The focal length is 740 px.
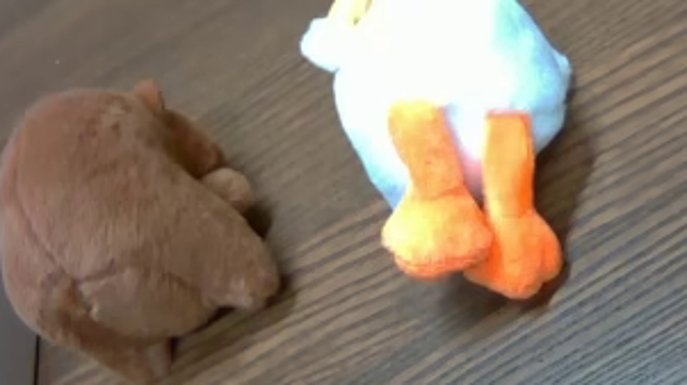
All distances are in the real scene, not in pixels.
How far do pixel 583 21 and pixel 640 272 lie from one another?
129 mm

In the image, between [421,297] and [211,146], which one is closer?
[421,297]

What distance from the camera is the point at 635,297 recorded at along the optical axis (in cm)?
21.9

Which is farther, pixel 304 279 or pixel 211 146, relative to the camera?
pixel 211 146

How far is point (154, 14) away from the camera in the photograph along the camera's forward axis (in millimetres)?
505

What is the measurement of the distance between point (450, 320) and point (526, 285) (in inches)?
1.32

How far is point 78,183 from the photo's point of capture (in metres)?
0.261

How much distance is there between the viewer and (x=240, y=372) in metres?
0.281

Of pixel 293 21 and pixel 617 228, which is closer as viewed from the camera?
pixel 617 228

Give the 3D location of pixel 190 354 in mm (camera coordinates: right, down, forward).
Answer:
(-59, 64, 299)

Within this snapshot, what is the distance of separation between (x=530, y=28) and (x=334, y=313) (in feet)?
0.405

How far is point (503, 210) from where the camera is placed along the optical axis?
0.742 ft

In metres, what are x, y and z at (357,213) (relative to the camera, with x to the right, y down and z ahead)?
(0.007, 0.009, 0.303)

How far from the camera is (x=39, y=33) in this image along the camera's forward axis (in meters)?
0.577

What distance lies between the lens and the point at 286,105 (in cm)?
37.2

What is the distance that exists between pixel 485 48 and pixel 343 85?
4.8cm

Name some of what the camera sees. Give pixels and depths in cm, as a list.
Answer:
- duck (439, 69): 22.8 cm
- brown plush (126, 226): 25.7 cm

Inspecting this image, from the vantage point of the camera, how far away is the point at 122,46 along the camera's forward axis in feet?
1.632
